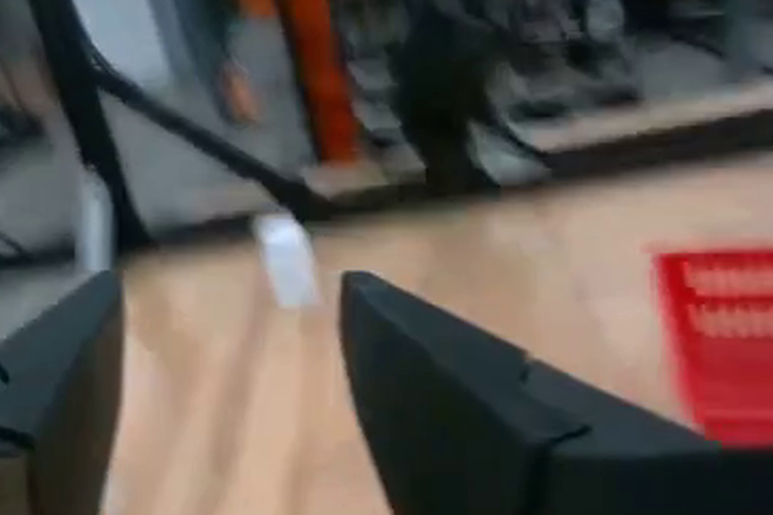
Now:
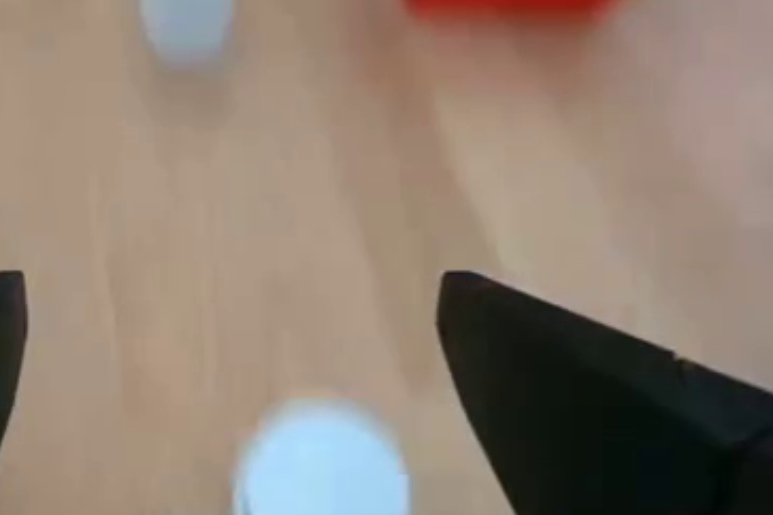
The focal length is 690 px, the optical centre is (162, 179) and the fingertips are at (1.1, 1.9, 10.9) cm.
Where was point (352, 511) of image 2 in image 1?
out of view
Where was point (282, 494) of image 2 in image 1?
out of view
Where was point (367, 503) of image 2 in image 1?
out of view
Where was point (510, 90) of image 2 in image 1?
out of view
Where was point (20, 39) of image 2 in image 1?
[326, 488]
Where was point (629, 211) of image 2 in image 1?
out of view
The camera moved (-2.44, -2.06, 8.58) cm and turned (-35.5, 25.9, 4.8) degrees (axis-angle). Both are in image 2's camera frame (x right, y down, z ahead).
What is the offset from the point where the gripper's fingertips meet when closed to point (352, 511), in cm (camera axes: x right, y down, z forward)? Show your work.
In image 1: out of view, so can't triangulate
Depth: about 16.7 cm
Right of the camera = (x - centre x) * depth / focal length = (352 - 162) * 16.7 / 690 = 4.6 cm
Down from the camera = (y - centre y) * depth / focal length = (511 - 179) * 16.7 / 690 = 8.0 cm
From the fingertips = (right, down, depth) - fingertips = (4.6, 8.0, 16.7) - (1.1, 1.9, 10.9) = (3.5, 6.1, 5.8) cm
Would the fingertips close on that exact spot? no
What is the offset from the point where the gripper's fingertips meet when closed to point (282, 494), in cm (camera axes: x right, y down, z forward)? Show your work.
In image 1: out of view, so can't triangulate
Depth: about 16.9 cm
Right of the camera = (x - centre x) * depth / focal length = (282 - 162) * 16.9 / 690 = 2.9 cm
Down from the camera = (y - centre y) * depth / focal length = (494 - 179) * 16.9 / 690 = 7.7 cm
From the fingertips = (right, down, depth) - fingertips = (2.9, 7.7, 16.9) - (1.1, 1.9, 10.9) = (1.8, 5.8, 6.0) cm
Would the fingertips close on that exact spot? no
